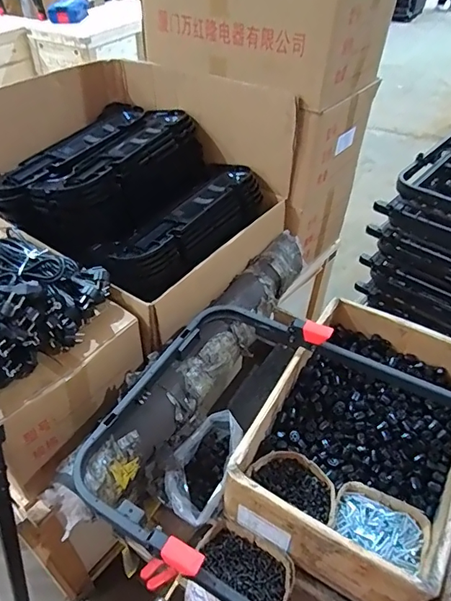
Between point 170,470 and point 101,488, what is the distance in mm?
148

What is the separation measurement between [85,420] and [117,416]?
16.3 centimetres

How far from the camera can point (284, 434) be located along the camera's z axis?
0.91 m

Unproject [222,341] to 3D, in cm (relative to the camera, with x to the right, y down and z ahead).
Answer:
(-0.6, 8.7, 93.6)

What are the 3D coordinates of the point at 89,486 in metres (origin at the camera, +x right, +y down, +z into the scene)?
(-0.224, 0.306, 0.708)

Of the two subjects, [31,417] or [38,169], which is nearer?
[31,417]

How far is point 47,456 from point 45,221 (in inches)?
19.85

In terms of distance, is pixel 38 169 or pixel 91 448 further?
pixel 38 169

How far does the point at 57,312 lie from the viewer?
815 mm

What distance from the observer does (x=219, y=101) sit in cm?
114.7

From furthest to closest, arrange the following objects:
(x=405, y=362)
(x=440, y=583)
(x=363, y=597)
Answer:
1. (x=405, y=362)
2. (x=363, y=597)
3. (x=440, y=583)

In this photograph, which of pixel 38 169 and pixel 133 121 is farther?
pixel 133 121

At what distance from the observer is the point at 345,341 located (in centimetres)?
106.8

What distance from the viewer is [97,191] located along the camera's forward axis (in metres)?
0.97

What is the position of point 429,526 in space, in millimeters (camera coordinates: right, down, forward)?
(357, 397, 779)

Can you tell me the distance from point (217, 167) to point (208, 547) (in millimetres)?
963

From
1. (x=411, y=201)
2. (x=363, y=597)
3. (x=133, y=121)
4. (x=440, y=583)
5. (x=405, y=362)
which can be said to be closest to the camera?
(x=440, y=583)

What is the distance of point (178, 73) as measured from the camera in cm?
119.5

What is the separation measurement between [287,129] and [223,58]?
229 millimetres

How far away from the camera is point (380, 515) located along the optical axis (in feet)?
2.62

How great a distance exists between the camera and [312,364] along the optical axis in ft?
3.38

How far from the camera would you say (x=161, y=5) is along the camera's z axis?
110.3 centimetres

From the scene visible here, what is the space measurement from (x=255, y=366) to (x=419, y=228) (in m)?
0.80
